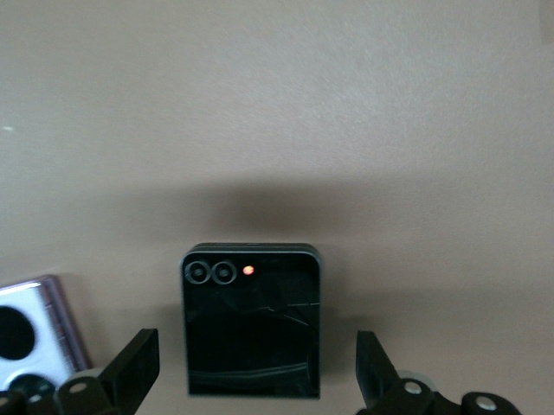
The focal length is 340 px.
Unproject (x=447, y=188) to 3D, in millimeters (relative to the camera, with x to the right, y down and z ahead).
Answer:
(85, -11, 170)

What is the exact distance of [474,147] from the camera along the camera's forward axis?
0.544 feet

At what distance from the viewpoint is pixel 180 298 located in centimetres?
18.8

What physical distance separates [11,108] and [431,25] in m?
0.215

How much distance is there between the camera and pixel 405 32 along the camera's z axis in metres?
0.159

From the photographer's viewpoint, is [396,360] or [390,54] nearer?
[390,54]

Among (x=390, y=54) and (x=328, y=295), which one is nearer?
(x=390, y=54)

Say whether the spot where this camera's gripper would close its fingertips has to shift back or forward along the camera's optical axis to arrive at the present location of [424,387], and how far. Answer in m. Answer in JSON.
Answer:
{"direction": "back", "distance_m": 0.062}

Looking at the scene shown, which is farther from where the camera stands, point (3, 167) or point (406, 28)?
point (3, 167)

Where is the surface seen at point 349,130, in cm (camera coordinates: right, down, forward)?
(3.5, -4.1, 16.8)

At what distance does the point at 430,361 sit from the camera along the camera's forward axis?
0.186 m

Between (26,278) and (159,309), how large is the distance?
78 mm

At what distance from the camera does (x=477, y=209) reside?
171 mm

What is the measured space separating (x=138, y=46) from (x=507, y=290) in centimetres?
22.9

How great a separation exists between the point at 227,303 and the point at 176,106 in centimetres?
10.3

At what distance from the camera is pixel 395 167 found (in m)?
0.170

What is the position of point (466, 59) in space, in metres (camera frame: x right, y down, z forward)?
(0.089, -0.073, 0.159)

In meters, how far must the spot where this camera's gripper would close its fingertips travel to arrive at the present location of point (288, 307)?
0.021

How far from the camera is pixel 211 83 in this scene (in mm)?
167

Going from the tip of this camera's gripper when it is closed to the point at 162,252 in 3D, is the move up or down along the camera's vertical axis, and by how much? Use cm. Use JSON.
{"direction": "up", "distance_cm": 4.0}

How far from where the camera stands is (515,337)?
0.182 metres

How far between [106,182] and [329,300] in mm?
136

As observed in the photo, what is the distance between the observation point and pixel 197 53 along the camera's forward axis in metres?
0.164

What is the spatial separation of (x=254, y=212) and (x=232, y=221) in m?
0.013

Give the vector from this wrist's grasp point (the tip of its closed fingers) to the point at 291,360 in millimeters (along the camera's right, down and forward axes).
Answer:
(16, 16, 11)
